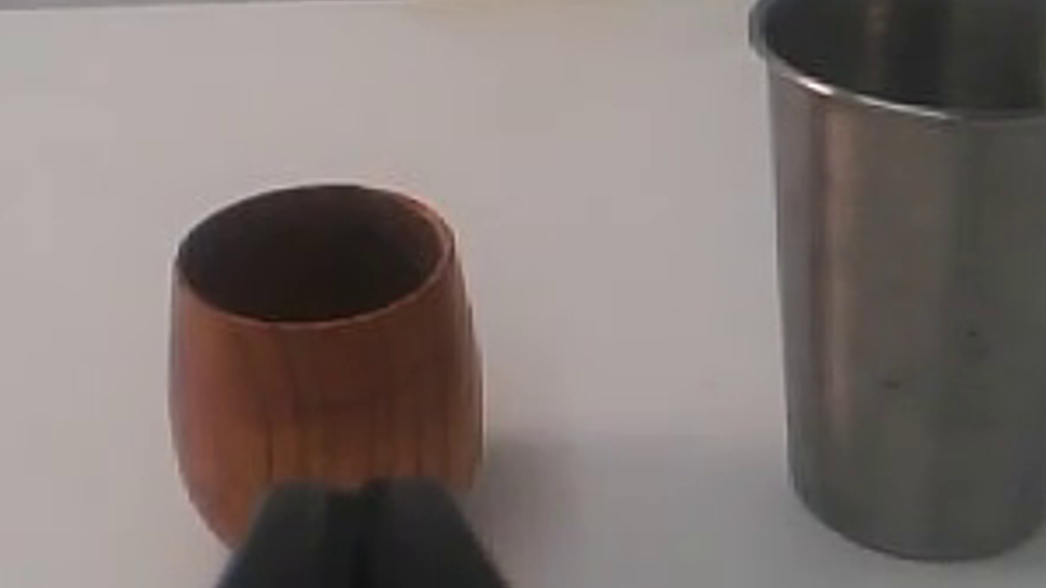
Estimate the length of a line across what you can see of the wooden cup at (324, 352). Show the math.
Physical size ≈ 7.3 cm
Edge pixels: (168, 385), (470, 322)
Apparent size = √((470 - 168)² + (385 - 322)²) = 309 px
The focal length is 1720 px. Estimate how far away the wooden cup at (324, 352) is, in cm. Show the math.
Distance from the camera = focal length · physical size / apparent size = 1720 · 7.3 / 309 = 40.6 cm
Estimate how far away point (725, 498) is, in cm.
43.0
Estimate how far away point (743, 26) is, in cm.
72.0
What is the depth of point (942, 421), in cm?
38.2
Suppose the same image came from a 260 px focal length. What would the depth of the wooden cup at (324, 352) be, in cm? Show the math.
Distance from the camera = focal length · physical size / apparent size = 260 · 7.3 / 309 = 6.1 cm
